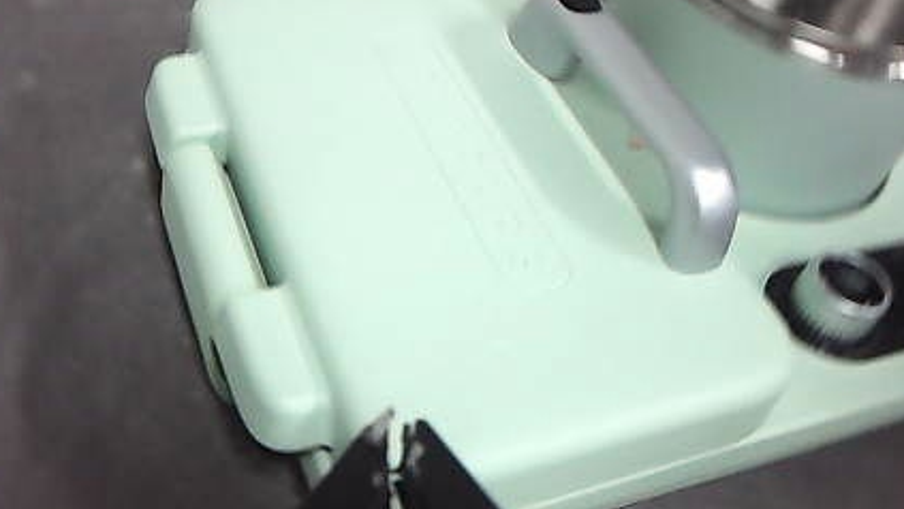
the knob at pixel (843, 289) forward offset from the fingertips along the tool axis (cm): 24
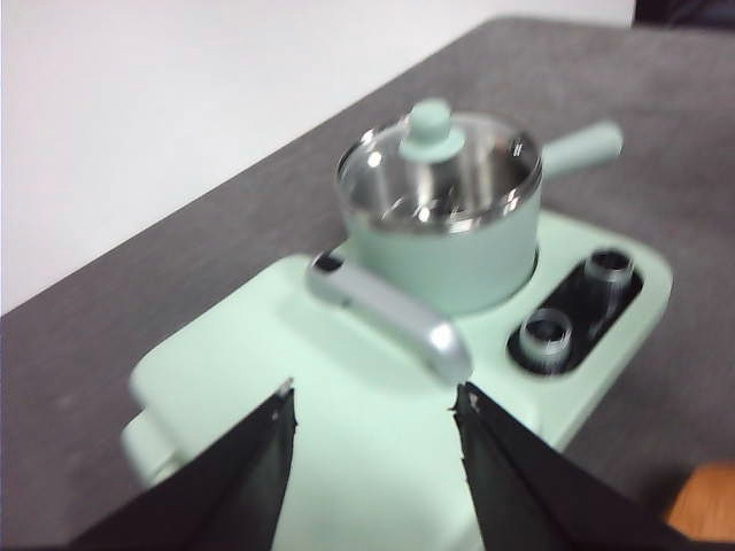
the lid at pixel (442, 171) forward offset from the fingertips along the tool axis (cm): 29
